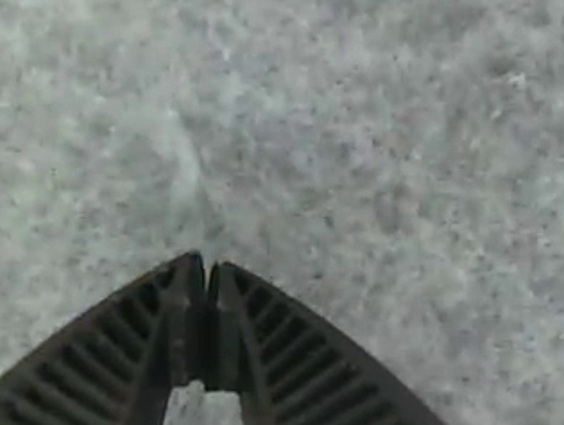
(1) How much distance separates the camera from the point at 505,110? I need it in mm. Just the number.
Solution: 134
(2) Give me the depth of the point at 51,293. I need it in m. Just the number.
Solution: 0.125
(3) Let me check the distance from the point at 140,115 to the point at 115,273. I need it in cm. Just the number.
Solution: 2.5
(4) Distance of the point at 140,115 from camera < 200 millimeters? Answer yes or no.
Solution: Yes.
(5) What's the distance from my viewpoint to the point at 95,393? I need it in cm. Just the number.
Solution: 9.7
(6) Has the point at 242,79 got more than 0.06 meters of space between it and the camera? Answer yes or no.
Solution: Yes.
